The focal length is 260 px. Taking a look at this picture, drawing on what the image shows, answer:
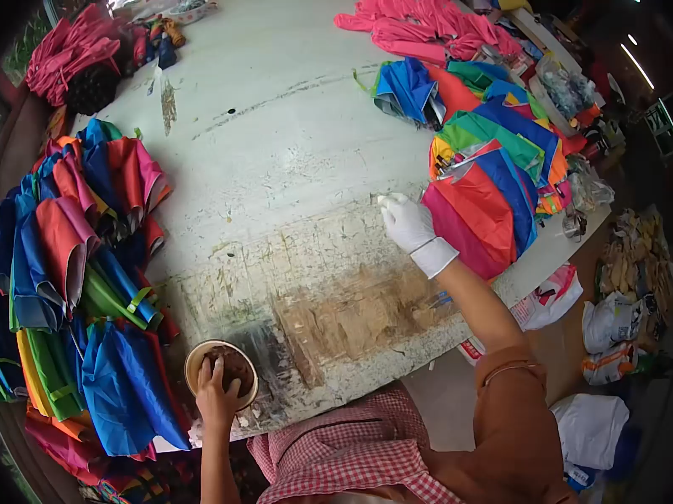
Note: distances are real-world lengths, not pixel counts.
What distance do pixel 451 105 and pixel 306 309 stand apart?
706mm

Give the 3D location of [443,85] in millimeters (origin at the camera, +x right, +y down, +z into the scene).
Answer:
(325, -521, 631)

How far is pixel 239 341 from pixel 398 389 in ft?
1.30

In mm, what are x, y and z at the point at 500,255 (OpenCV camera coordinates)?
(400, 7, 542)

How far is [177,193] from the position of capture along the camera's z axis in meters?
0.53

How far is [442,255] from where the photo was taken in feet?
1.27

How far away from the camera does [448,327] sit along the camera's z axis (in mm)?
561

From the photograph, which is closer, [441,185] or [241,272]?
[241,272]

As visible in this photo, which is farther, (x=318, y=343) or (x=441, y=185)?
(x=441, y=185)

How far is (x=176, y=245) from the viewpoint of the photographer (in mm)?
506

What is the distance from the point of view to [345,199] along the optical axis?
1.906ft

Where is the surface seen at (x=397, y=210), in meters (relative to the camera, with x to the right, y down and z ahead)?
(0.101, -0.069, 0.415)

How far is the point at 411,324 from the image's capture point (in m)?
0.55

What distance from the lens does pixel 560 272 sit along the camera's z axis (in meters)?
0.97

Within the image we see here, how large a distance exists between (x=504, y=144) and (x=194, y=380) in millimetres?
891

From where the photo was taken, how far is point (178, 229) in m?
0.51

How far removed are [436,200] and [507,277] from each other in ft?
1.03

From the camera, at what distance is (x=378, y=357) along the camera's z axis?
52.3 cm

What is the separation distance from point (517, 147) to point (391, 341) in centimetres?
58.5

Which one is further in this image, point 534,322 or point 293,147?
point 534,322

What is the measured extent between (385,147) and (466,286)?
43.0 cm

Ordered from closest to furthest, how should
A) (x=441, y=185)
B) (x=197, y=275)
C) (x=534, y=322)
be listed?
(x=197, y=275) → (x=441, y=185) → (x=534, y=322)

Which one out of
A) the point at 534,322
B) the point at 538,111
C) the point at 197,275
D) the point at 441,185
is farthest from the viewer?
the point at 534,322
